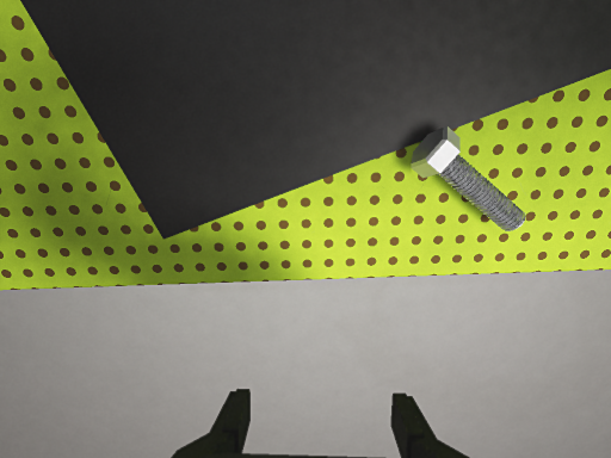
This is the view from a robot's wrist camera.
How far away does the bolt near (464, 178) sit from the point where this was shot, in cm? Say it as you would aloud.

nineteen centimetres

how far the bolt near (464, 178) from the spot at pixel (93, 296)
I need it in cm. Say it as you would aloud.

one hundred twenty-six centimetres

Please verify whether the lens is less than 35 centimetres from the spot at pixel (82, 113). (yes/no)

yes

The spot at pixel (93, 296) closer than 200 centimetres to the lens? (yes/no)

yes

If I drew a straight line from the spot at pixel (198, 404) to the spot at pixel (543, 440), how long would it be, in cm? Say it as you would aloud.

one hundred forty-four centimetres

